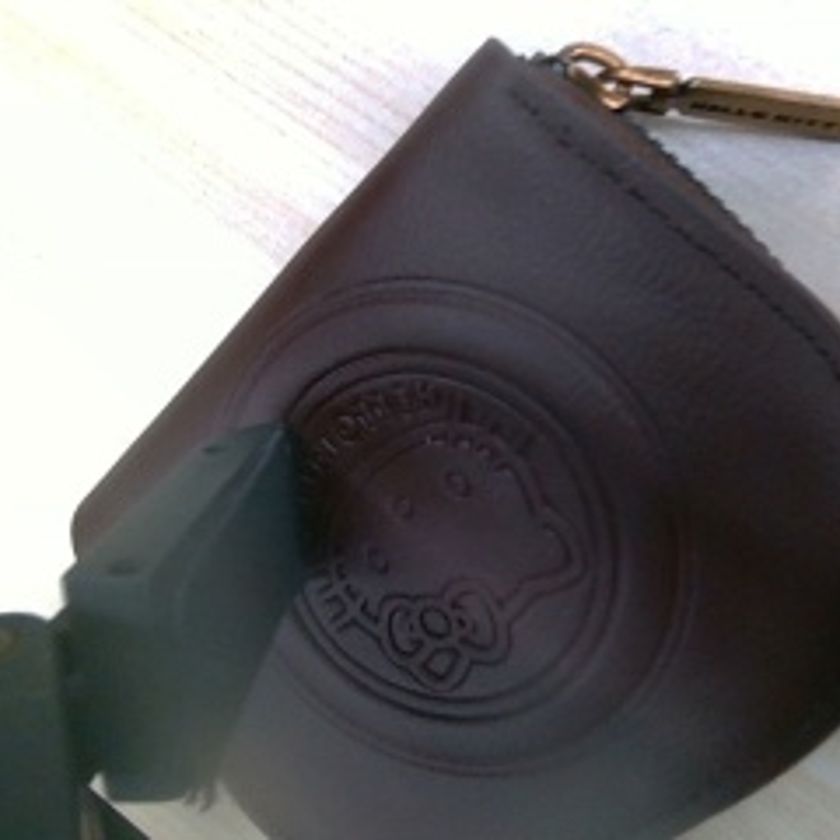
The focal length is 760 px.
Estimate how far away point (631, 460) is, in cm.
8.5
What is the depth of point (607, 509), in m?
0.087
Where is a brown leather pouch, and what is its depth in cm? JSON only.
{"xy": [600, 621], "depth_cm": 9.1}
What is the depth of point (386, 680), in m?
0.102
